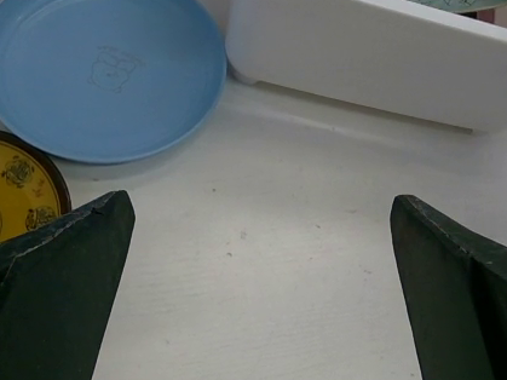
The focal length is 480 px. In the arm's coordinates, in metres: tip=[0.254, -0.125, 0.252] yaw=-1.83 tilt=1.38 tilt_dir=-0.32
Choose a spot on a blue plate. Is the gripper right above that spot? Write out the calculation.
Blue plate: pixel (99, 56)
Going straight down, the gripper lands at: (179, 316)
Gap right in the image ≈ -0.093 m
Gap up in the image ≈ 0.213 m
Image right, in the arm's axes = (cos(yaw), sin(yaw)) = (cos(-1.83), sin(-1.83)) = (-0.256, -0.967)
Image up, in the arm's axes = (-sin(yaw), cos(yaw)) = (0.967, -0.256)
Move = gap right × image right + gap up × image up = -0.093 × (-0.256, -0.967) + 0.213 × (0.967, -0.256) = (0.230, 0.035) m
Target = tip + move = (0.254, -0.125) + (0.230, 0.035) = (0.484, -0.090) m
Distance to move = √(0.230² + 0.035²) = 0.233 m
Lined up (within 0.02 m)? 0.233 ≥ 0.02, so no
